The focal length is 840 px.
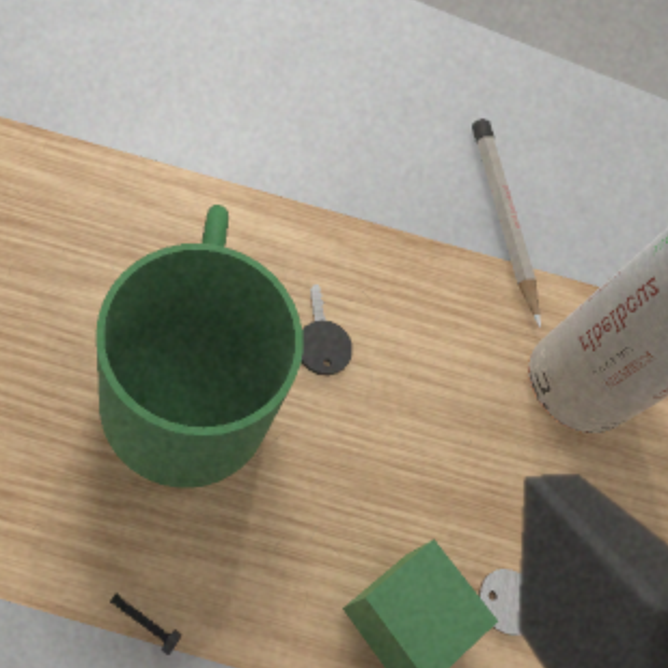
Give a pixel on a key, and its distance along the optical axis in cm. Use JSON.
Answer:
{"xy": [503, 600], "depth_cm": 38.4}

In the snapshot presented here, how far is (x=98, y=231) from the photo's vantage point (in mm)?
412

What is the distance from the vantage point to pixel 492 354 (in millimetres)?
436

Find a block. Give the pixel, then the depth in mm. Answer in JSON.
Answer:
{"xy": [421, 617], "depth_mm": 338}

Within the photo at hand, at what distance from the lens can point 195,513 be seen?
36.9cm

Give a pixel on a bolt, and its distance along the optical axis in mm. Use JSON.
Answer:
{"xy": [147, 623], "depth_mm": 341}

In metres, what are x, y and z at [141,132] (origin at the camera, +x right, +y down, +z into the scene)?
(-0.105, -0.110, 0.442)

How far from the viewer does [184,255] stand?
0.334 m

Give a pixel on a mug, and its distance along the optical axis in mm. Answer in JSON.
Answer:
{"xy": [195, 358], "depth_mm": 393}

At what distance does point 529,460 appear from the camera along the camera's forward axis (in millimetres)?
417

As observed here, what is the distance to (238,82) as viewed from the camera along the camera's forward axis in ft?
1.544

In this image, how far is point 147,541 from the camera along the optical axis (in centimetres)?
35.9

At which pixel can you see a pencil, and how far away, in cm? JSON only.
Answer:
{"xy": [507, 214], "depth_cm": 46.1}

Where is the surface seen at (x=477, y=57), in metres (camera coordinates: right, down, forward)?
(0.089, -0.173, 0.520)

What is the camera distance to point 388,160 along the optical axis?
47.2cm
